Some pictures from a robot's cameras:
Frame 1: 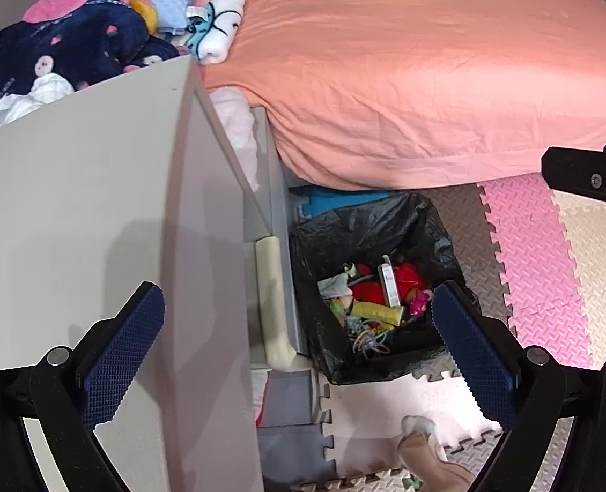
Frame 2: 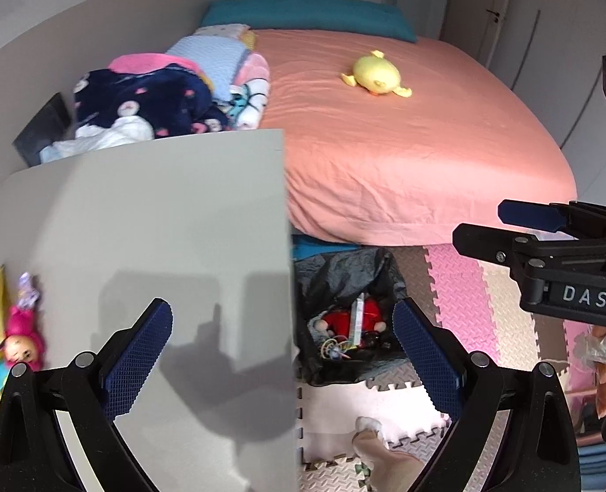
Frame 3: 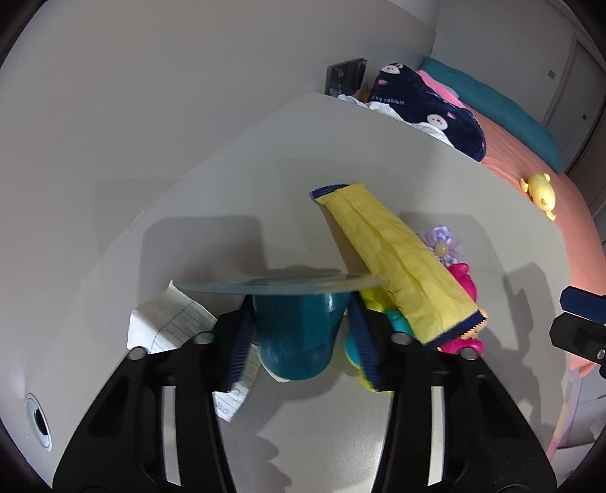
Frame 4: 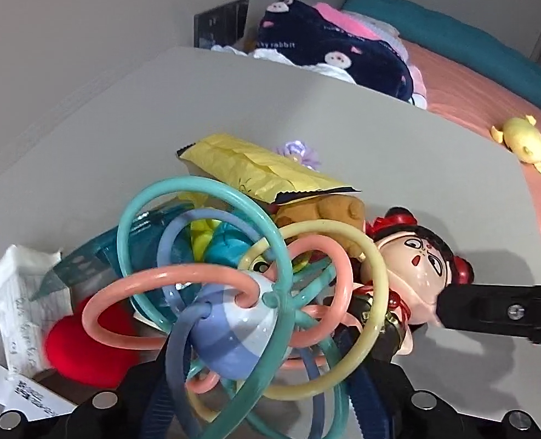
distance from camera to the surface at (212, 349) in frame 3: 6.9 centimeters
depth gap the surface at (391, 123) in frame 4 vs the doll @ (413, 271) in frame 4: 18.7 centimeters
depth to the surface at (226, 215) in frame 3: 17.7 centimeters
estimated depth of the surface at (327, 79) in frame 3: 33.3 centimeters
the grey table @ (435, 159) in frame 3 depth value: 24.1 centimeters
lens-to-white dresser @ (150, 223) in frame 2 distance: 21.5 centimeters
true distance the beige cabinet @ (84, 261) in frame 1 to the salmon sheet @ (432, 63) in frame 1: 67.7 centimeters
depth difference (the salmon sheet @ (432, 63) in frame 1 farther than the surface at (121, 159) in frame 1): 38.8 centimeters
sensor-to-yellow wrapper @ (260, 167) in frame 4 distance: 19.7 centimeters
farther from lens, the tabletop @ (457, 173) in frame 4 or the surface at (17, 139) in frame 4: the tabletop @ (457, 173) in frame 4
